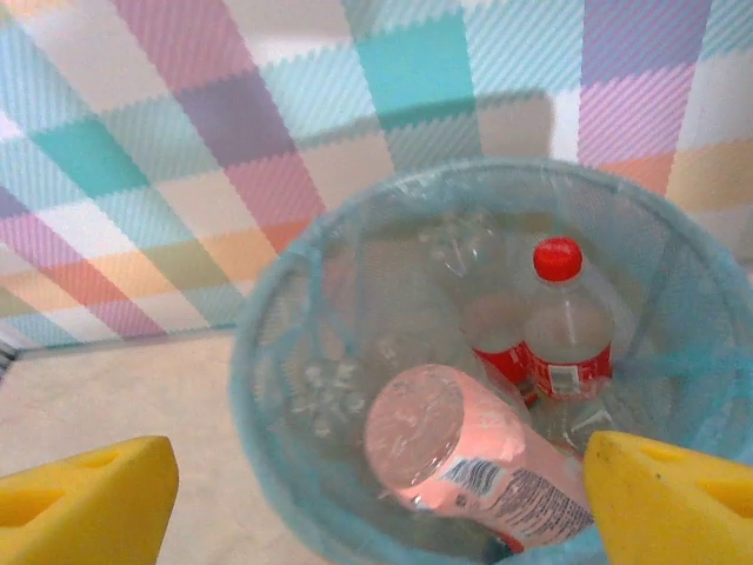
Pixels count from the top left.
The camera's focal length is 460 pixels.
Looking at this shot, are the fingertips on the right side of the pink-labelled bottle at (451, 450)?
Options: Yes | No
No
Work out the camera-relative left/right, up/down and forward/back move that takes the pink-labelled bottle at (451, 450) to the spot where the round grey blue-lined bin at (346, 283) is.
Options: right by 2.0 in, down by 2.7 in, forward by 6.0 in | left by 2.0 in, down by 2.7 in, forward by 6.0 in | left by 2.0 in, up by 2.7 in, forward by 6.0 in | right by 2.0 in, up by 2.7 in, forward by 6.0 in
left by 2.0 in, up by 2.7 in, forward by 6.0 in
